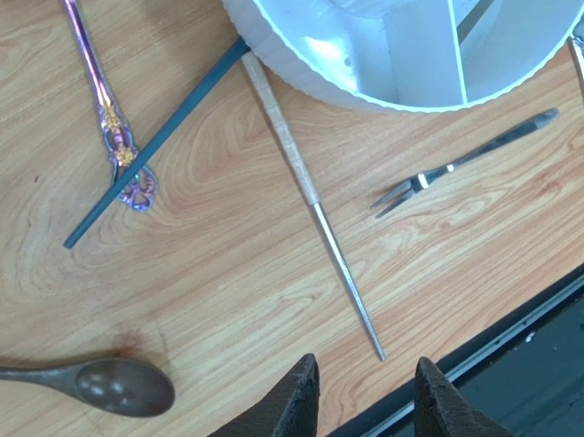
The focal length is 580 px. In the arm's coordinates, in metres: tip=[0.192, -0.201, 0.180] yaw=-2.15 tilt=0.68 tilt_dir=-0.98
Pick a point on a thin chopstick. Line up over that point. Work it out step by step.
Thin chopstick: pixel (109, 194)
Going straight down, the gripper lands at: (270, 251)
Error right in the picture ≈ -0.076 m
Error up in the picture ≈ 0.032 m
Picture right, in the arm's axes = (cos(yaw), sin(yaw)) = (cos(-2.15), sin(-2.15)) = (-0.547, -0.837)
Picture up, in the arm's axes = (-sin(yaw), cos(yaw)) = (0.837, -0.547)
Move = error right × picture right + error up × picture up = -0.076 × (-0.547, -0.837) + 0.032 × (0.837, -0.547) = (0.068, 0.046) m
Target = tip + move = (0.192, -0.201) + (0.068, 0.046) = (0.260, -0.155) m
Distance to move = √(0.068² + 0.046²) = 0.082 m
Lined up before the move (within 0.02 m)? 0.082 ≥ 0.02, so no
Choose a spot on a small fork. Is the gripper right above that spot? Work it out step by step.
Small fork: pixel (421, 181)
Going straight down, the gripper lands at: (270, 251)
Error right in the picture ≈ 0.083 m
Error up in the picture ≈ 0.038 m
Picture right, in the arm's axes = (cos(yaw), sin(yaw)) = (cos(-2.15), sin(-2.15)) = (-0.547, -0.837)
Picture up, in the arm's axes = (-sin(yaw), cos(yaw)) = (0.837, -0.547)
Move = error right × picture right + error up × picture up = 0.083 × (-0.547, -0.837) + 0.038 × (0.837, -0.547) = (-0.014, -0.090) m
Target = tip + move = (0.192, -0.201) + (-0.014, -0.090) = (0.178, -0.291) m
Distance to move = √((-0.014)² + (-0.090)²) = 0.091 m
Lined up (within 0.02 m)? 0.091 ≥ 0.02, so no
